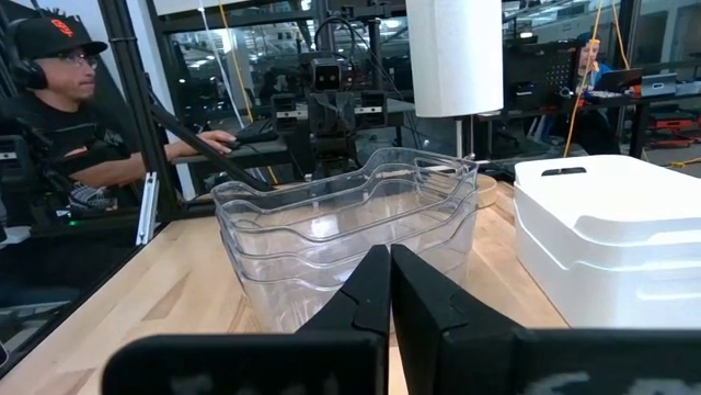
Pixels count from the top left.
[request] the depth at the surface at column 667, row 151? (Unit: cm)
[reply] 358.2 cm
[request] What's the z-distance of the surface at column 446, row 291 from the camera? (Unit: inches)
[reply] 2.9 in
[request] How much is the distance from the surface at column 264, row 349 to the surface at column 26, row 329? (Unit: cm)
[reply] 54.6 cm
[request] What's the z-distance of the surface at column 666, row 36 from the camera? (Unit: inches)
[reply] 139.1 in
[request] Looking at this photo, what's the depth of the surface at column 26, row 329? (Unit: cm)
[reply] 40.7 cm
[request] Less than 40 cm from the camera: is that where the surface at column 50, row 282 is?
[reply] No
